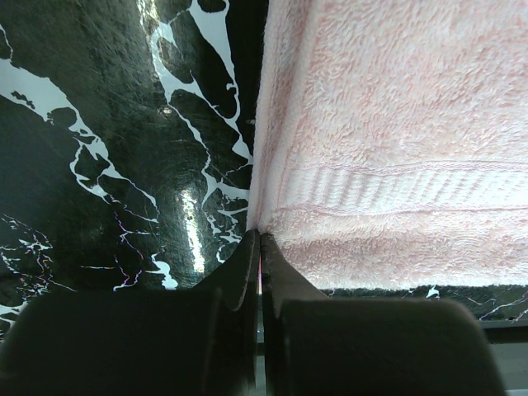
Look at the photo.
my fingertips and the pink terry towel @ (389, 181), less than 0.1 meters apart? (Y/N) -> Y
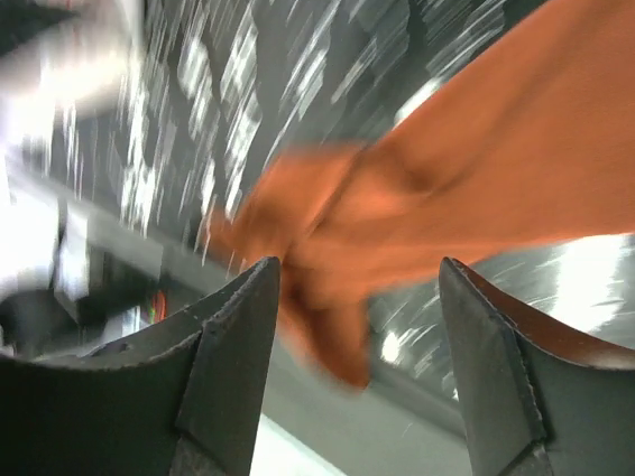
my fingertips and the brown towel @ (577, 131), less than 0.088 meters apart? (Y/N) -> N
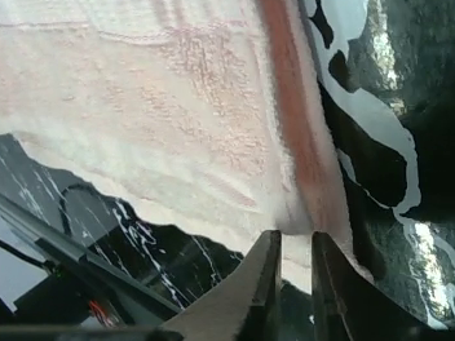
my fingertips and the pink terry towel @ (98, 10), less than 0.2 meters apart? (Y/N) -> Y
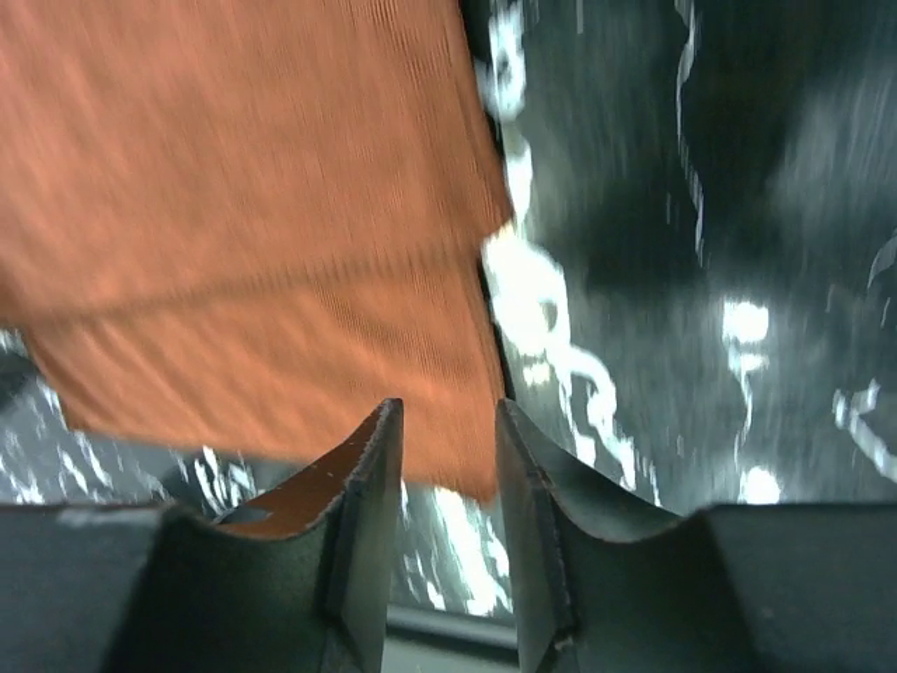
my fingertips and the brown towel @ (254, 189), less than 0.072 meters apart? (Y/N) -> N
